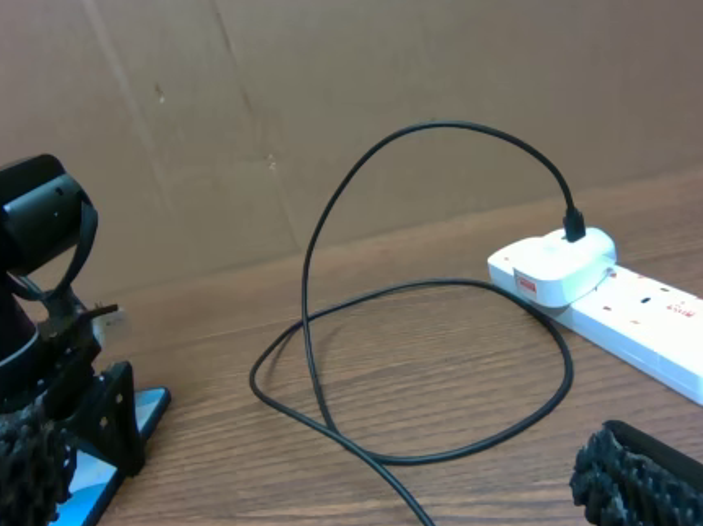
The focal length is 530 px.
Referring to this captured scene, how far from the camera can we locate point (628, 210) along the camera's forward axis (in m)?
0.52

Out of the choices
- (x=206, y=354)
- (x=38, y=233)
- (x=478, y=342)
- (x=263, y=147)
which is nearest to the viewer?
(x=38, y=233)

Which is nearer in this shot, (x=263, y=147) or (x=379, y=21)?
(x=379, y=21)

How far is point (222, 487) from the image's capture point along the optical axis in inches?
13.90

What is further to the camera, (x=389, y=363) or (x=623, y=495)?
(x=389, y=363)

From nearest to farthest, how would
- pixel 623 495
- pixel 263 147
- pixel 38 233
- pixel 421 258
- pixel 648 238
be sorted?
pixel 623 495, pixel 38 233, pixel 648 238, pixel 421 258, pixel 263 147

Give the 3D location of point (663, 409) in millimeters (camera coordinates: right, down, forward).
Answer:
(180, 85, 310)

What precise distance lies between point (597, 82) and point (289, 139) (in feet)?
1.09

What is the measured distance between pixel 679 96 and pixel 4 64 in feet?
2.44

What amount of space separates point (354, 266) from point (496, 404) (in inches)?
10.63

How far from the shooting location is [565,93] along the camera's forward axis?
1.801 ft

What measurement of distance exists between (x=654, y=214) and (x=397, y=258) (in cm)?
25.0

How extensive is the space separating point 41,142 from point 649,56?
2.261 ft

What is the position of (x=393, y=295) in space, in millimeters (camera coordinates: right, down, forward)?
(40, 31, 506)

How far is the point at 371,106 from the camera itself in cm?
57.6

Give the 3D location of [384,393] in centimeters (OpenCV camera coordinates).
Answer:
(2.4, 9.5, 39.1)

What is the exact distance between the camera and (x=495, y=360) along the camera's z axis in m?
0.39

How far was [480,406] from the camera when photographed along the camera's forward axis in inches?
13.89

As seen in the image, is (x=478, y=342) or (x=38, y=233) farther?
(x=478, y=342)

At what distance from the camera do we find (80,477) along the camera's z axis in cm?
38.6

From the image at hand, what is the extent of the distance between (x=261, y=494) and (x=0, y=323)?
193 mm

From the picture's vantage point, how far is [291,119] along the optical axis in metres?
0.59

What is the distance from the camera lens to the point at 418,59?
54.8 cm
